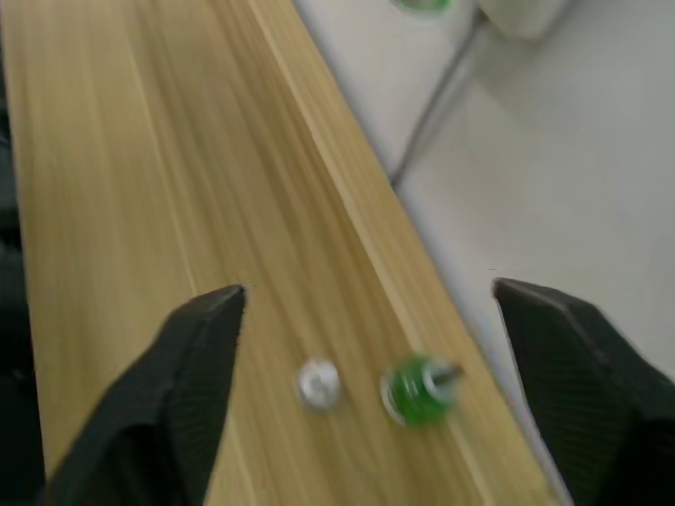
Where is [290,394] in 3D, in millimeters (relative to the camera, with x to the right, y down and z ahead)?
(-30, 90, 257)

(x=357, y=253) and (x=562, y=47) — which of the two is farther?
(x=357, y=253)

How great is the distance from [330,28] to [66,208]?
35.5cm

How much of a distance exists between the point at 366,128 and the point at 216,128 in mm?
158

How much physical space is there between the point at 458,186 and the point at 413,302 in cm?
10.6

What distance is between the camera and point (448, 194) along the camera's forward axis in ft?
1.172

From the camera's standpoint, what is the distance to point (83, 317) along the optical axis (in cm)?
25.1

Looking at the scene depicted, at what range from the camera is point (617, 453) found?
6.2 cm

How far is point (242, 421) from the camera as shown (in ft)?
0.793

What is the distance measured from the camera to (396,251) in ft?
1.111

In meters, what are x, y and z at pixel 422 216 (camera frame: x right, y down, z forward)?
(0.080, -0.033, 0.395)

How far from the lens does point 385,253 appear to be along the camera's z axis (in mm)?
334

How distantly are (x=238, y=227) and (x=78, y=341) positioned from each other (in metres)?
0.128

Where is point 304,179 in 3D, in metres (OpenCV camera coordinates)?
(-0.030, -0.061, 0.352)

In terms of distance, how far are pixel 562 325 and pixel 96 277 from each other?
0.276m

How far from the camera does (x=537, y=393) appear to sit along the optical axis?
0.273ft

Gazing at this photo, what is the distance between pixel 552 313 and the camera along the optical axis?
3.08 inches

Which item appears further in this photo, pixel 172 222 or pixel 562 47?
pixel 172 222

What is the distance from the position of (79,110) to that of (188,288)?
18.8 centimetres

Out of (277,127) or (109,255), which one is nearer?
(109,255)

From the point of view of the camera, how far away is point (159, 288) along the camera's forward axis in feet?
0.890
